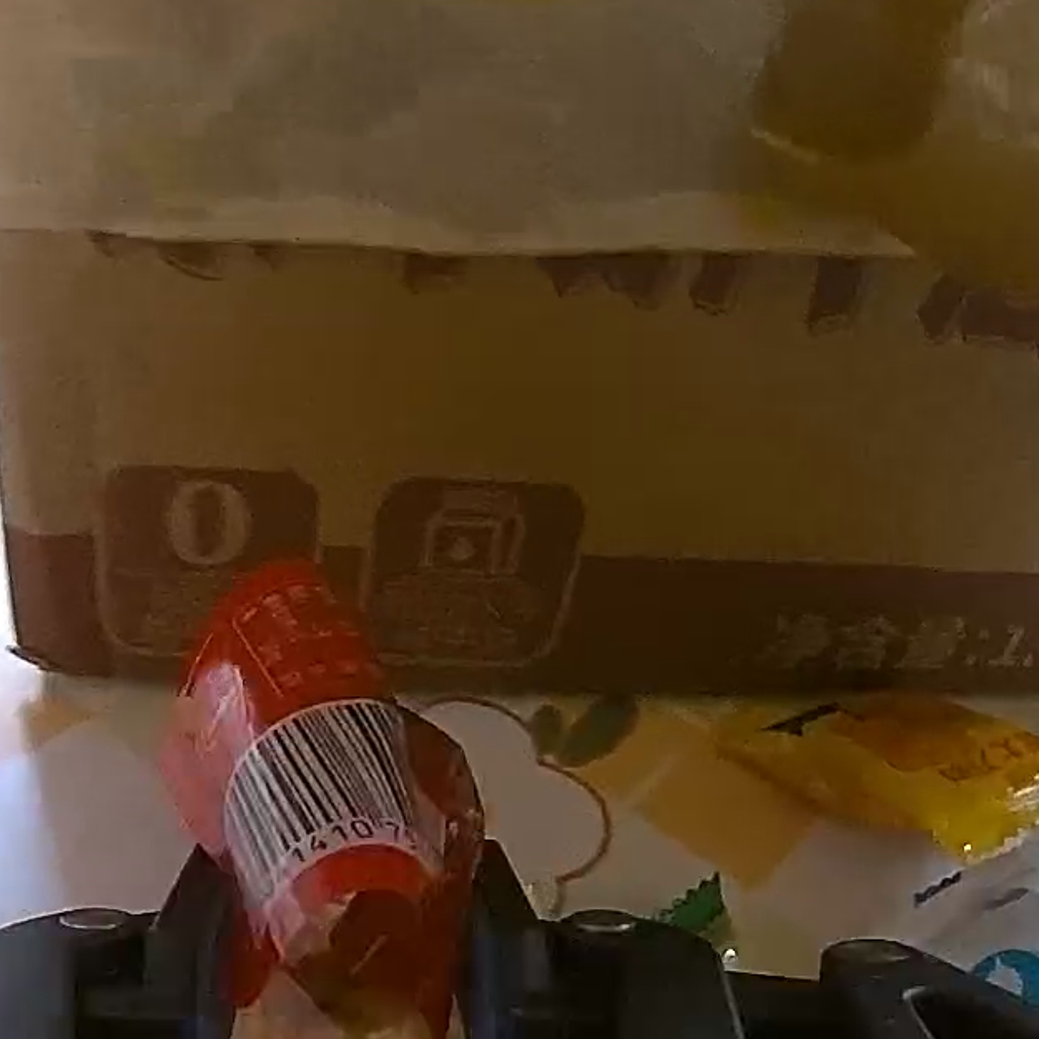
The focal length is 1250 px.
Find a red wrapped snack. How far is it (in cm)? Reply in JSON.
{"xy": [326, 795], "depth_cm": 12.7}
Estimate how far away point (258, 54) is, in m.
0.15
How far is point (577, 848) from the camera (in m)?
0.21
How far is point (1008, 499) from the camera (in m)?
0.21
